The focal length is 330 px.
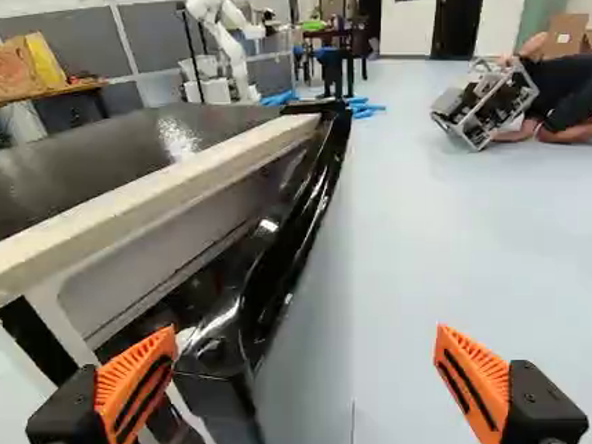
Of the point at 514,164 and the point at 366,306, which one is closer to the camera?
the point at 366,306

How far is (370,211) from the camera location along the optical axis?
1846 mm

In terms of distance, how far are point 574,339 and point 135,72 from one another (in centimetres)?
336.8

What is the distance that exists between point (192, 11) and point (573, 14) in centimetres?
524.1

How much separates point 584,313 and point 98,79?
3.164 metres

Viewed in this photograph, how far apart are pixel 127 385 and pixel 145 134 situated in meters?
0.419

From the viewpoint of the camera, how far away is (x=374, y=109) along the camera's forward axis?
12.509 feet

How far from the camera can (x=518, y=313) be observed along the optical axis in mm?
1109

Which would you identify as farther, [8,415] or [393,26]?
[393,26]

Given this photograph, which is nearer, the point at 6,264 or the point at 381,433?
the point at 6,264

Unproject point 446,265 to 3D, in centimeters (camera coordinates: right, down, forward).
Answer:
(64.4, 18.9, 137.5)

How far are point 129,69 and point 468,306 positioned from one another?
10.055ft

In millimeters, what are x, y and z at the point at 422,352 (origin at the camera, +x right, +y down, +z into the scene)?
(404, 416, 989)

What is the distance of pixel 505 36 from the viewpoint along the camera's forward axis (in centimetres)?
544.6

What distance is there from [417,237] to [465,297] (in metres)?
0.430

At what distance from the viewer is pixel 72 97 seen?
8.643ft

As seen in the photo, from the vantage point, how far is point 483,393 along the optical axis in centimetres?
12.0

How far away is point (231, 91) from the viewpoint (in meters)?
2.848

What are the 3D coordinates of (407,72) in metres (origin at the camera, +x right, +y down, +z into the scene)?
(1.917, -2.523, 5.912)

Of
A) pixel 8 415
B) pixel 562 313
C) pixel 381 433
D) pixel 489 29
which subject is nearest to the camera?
pixel 381 433

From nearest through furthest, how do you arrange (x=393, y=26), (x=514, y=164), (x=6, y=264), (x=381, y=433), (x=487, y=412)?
1. (x=487, y=412)
2. (x=6, y=264)
3. (x=381, y=433)
4. (x=514, y=164)
5. (x=393, y=26)

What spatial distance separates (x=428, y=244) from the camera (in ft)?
4.965

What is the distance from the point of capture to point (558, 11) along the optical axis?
201.64 inches
